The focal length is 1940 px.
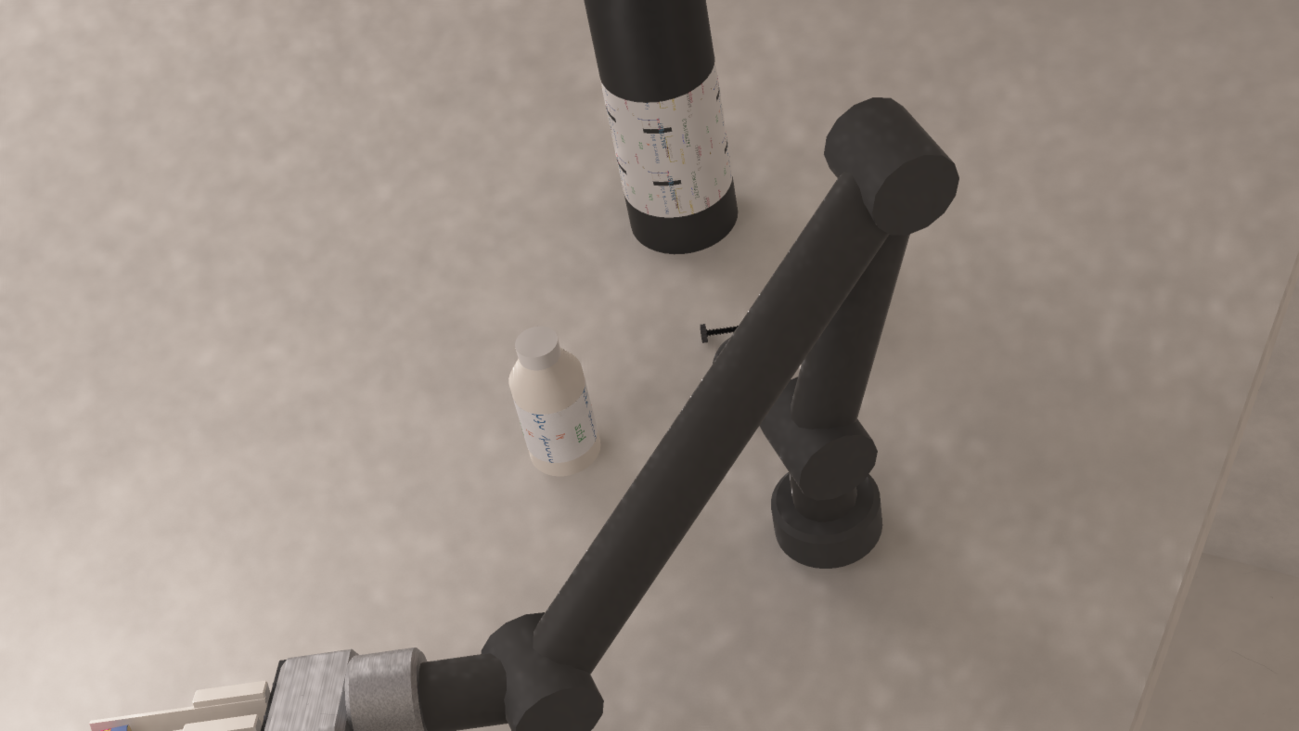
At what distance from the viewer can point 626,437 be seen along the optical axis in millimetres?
1419

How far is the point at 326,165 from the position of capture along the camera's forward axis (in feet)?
5.537

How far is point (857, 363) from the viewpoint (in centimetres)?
119.9

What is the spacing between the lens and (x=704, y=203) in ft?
4.963

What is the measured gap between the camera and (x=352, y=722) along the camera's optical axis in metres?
1.136

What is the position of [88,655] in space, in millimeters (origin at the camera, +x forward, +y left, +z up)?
(1352, 391, -202)

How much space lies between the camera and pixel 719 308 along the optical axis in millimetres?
1496

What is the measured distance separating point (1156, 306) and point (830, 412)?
0.341 m

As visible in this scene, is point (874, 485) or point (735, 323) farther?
point (735, 323)

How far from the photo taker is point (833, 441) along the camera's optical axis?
4.016ft

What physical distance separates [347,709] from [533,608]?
0.699 feet

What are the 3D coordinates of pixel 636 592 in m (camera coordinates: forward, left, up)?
(1.142, 0.007, -0.133)

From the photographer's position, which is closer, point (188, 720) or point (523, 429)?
point (188, 720)

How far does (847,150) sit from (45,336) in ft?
2.536

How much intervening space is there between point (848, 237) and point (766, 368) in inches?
3.51

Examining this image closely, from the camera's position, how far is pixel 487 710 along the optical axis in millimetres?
1144

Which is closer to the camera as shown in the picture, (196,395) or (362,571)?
(362,571)
